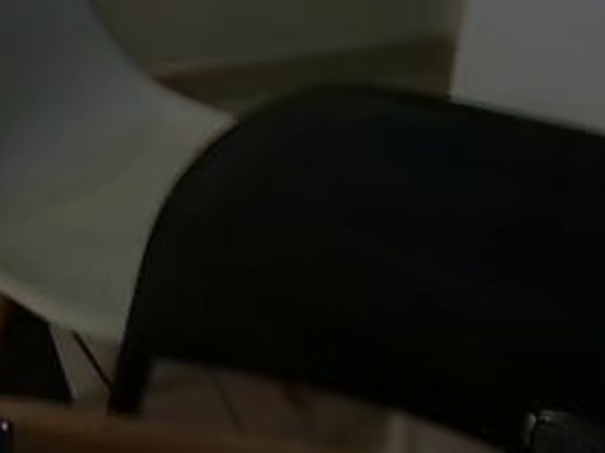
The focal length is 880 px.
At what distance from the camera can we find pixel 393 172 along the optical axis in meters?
0.47

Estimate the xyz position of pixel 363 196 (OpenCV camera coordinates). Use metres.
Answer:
(0.031, -0.015, 0.477)

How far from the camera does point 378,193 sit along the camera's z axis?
18.67 inches

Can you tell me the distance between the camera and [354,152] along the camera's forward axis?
19.03 inches

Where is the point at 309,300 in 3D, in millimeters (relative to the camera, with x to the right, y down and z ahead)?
(3, 40, 480)

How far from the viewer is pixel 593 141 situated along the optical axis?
0.45m

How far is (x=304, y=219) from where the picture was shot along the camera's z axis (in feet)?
1.59

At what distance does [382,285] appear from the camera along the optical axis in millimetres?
467

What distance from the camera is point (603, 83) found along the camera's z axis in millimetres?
503

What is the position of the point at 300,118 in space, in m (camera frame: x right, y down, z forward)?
(-0.002, -0.059, 0.500)

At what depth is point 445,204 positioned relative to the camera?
462 millimetres

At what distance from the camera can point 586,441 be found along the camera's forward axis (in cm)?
9.9
